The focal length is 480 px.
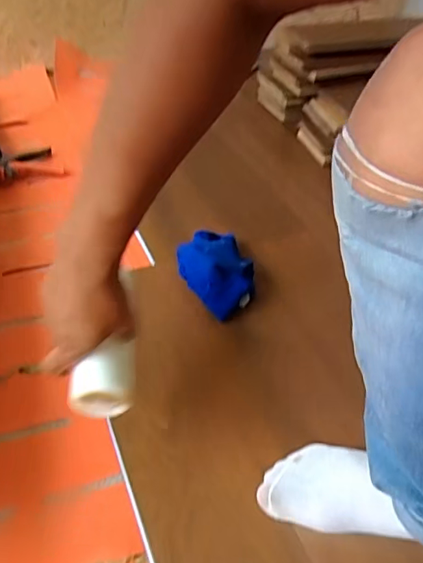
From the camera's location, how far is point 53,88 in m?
1.430

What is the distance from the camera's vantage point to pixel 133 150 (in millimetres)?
367

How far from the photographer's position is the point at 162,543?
1.542ft

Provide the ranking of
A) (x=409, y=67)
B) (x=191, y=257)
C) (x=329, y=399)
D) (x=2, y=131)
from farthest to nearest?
(x=2, y=131), (x=191, y=257), (x=329, y=399), (x=409, y=67)

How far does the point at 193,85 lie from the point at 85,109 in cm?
113.5

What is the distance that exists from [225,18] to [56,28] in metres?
1.302

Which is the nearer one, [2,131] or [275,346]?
[275,346]

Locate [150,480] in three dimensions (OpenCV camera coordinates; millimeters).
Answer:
(-69, 224, 520)

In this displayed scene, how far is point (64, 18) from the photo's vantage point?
1416 mm

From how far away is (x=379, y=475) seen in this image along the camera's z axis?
461 millimetres

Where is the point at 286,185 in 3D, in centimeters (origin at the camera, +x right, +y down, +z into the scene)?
(15.4, -19.7, 106.4)

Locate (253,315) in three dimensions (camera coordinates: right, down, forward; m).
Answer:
(0.064, 0.055, 0.755)

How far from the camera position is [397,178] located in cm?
24.2

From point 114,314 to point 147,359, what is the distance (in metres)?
0.236

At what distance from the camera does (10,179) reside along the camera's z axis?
99.0cm

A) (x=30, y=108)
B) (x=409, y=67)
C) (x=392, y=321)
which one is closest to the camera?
(x=409, y=67)

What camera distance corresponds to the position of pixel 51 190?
1012 millimetres

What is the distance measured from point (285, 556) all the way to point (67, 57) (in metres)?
1.382

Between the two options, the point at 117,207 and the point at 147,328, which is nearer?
the point at 117,207

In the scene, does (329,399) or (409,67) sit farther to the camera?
(329,399)

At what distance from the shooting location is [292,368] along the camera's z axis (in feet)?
2.285

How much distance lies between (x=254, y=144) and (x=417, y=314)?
90.7 cm

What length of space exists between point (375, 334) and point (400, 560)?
31.6cm
